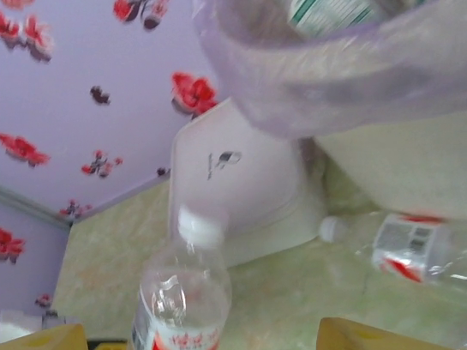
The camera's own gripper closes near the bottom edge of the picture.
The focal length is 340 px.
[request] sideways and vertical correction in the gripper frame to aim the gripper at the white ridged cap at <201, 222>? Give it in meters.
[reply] Right by 0.002 meters, down by 0.025 meters
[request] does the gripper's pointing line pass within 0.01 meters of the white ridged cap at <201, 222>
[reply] No
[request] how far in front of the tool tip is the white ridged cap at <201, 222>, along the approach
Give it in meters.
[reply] 0.118 meters
